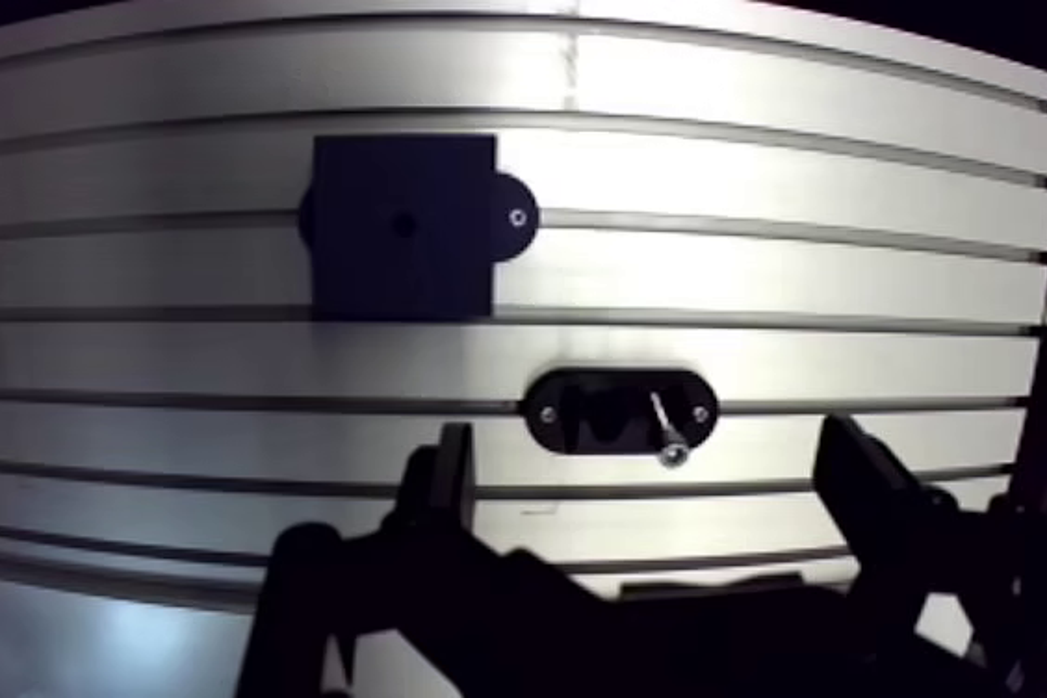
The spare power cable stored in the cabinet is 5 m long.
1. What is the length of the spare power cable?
5 m
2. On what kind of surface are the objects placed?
They are on a silvery metal surface with long parallel grooves.
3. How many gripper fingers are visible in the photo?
Two gripper fingers are visible.
4. width of the block near (374, 270)? Report lengths in mm. Use a full sentence.
To grasp the block near (374, 270), the gripper must open about 71 mm.
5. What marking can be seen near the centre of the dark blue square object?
A small, dark round spot can be seen near its centre.
